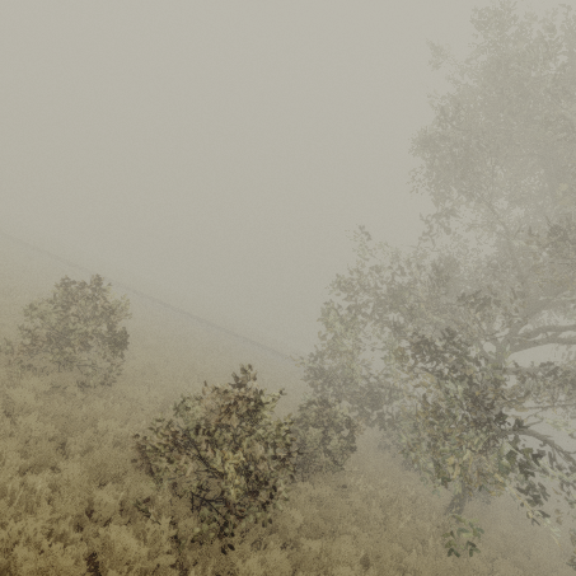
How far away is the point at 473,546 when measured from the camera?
899cm

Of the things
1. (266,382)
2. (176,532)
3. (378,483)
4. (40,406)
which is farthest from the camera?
(266,382)

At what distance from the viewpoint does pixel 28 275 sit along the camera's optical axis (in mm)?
24903

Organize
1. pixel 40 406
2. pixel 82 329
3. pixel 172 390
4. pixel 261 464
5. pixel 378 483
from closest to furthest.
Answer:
pixel 261 464 < pixel 40 406 < pixel 82 329 < pixel 378 483 < pixel 172 390

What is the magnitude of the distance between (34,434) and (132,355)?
1058 cm

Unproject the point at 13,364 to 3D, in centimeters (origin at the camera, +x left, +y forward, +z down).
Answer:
(720, 1115, 198)

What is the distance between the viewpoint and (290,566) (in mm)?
8633

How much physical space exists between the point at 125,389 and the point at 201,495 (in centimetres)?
511

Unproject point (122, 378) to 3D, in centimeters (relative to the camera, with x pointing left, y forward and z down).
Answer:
(544, 1393, 296)

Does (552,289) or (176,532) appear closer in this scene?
(176,532)

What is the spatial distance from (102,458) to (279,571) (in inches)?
161

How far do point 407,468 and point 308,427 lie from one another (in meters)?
9.23

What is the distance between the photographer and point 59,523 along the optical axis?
6.74 meters

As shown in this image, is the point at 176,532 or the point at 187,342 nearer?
the point at 176,532

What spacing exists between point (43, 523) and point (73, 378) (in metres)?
7.03

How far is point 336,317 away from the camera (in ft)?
47.0

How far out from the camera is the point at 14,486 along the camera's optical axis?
7.16m

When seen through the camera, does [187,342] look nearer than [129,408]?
No

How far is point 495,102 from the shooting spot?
14.8 metres
